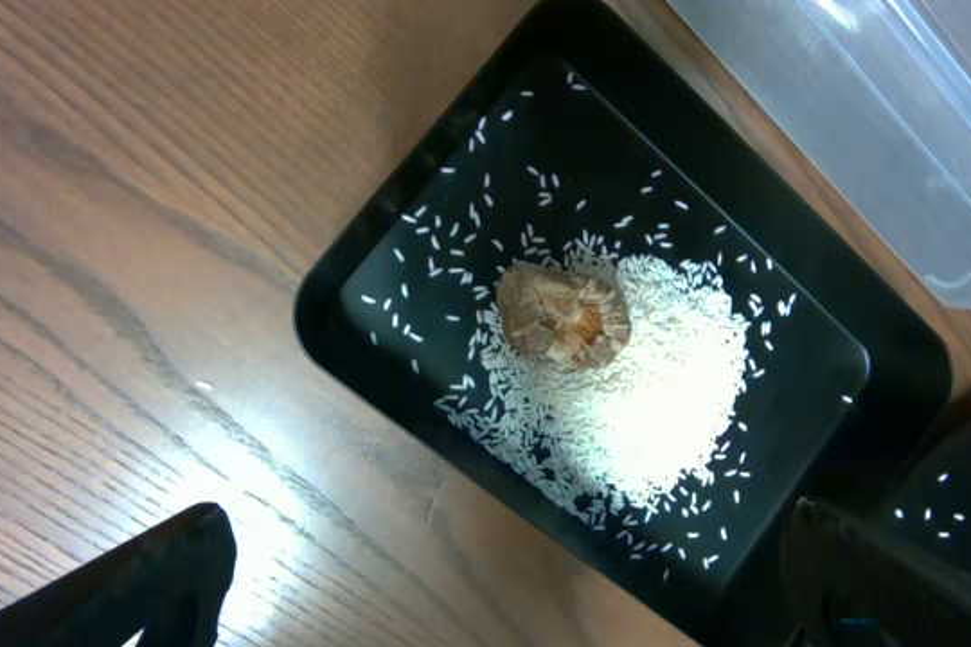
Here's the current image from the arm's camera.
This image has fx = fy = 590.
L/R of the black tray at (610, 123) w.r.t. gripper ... right
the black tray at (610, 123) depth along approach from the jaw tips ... 8.9 in
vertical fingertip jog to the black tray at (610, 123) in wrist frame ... 1.4 in up
